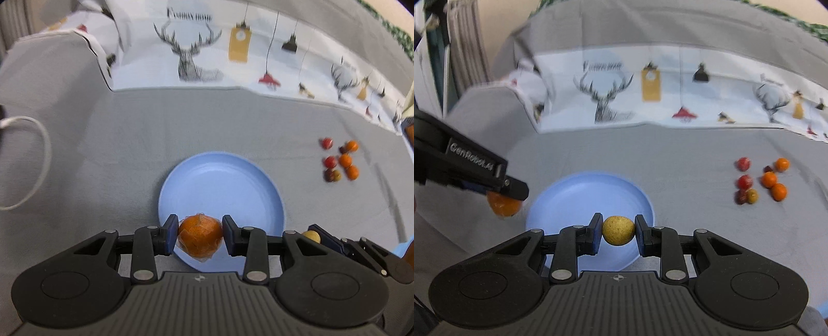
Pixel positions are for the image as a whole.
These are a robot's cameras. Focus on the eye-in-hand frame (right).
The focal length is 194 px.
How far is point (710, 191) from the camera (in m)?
0.338
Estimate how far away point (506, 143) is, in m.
0.406
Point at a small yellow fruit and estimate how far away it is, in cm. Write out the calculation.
Location: (618, 230)
Edges: (618, 215), (618, 246)
Apparent size = 246 − 215 = 31 px
Physical size ≈ 2.0 cm
Depth = focal length × physical size ÷ apparent size = 194 × 2.0 ÷ 31 = 12.5 cm
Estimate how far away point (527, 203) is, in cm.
33.3
